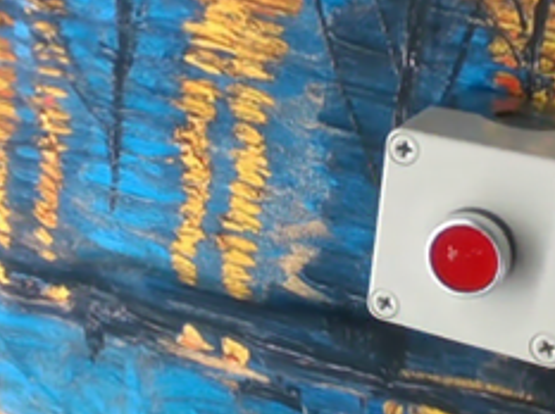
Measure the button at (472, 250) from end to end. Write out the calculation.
Physical size ≈ 2.9 cm
Opposite edges: (440, 283), (499, 224)
Apparent size = √((499 - 440)² + (283 - 224)²) = 83 px
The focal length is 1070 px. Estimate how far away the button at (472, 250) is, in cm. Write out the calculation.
Depth = focal length · physical size / apparent size = 1070 · 2.9 / 83 = 37.4 cm
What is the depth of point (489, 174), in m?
0.37
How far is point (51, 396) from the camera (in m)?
0.60
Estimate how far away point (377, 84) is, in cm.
46.5
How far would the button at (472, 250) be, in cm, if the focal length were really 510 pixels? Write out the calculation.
Depth = focal length · physical size / apparent size = 510 · 2.9 / 83 = 17.8 cm
